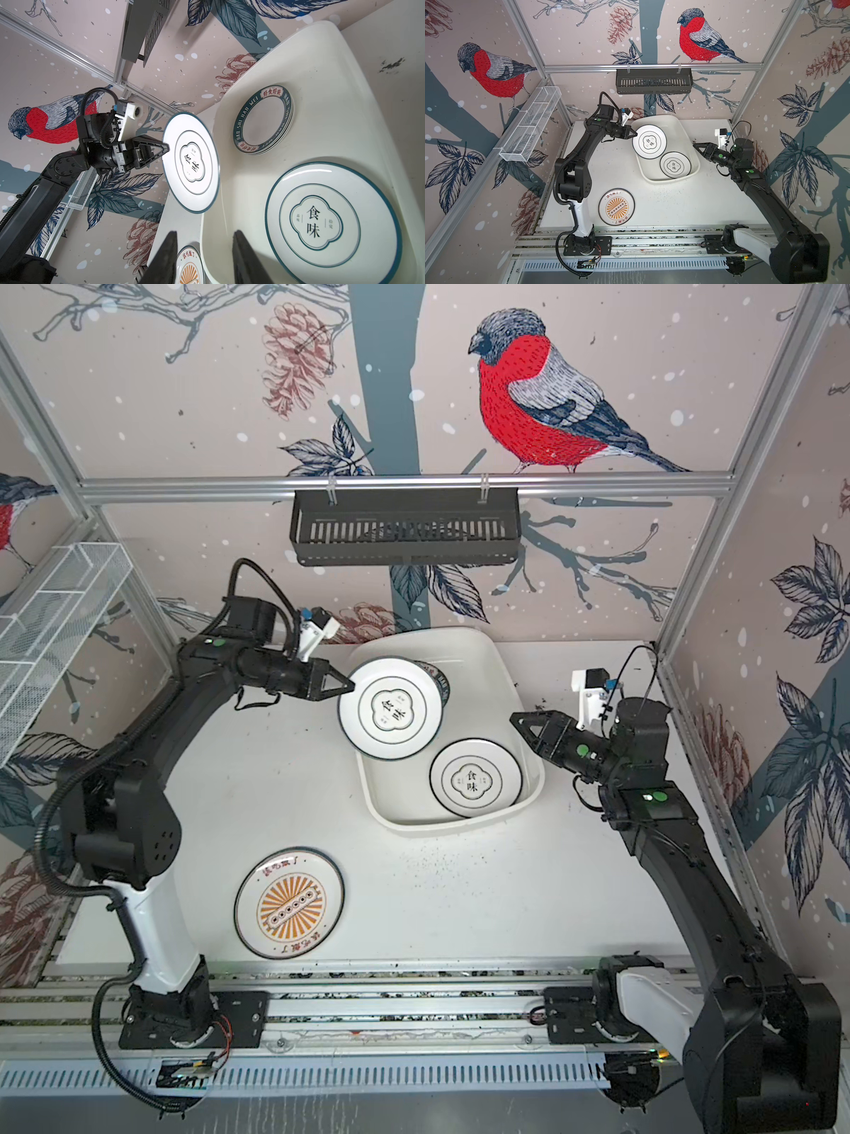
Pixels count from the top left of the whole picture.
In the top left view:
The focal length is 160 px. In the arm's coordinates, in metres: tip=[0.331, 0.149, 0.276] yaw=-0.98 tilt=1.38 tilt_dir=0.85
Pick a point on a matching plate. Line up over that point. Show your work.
Matching plate: at (332, 226)
Where the gripper would land: (359, 279)
Gap right in the image ≈ -0.001 m
Gap up in the image ≈ 0.062 m
Image right, in the arm's axes = (cos(yaw), sin(yaw)) = (cos(-0.98), sin(-0.98)) = (0.557, -0.830)
Image up, in the arm's axes = (-sin(yaw), cos(yaw)) = (0.830, 0.557)
Move = gap right * image right + gap up * image up = -0.001 * (0.557, -0.830) + 0.062 * (0.830, 0.557) = (0.051, 0.035) m
New position = tip + move = (0.331, 0.149) + (0.051, 0.035) = (0.382, 0.184) m
Distance to move = sqrt(0.051^2 + 0.035^2) = 0.062 m
Already lined up (within 0.02 m)? 0.062 >= 0.02, so no
